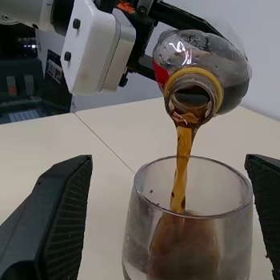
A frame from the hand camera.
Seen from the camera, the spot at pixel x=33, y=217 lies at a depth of 7 cm.
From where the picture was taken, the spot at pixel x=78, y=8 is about 17 cm away.
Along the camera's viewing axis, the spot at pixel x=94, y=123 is 68 cm out.
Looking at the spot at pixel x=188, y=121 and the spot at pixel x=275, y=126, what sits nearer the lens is the spot at pixel x=188, y=121.
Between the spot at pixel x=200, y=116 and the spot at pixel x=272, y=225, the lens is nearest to the spot at pixel x=272, y=225.
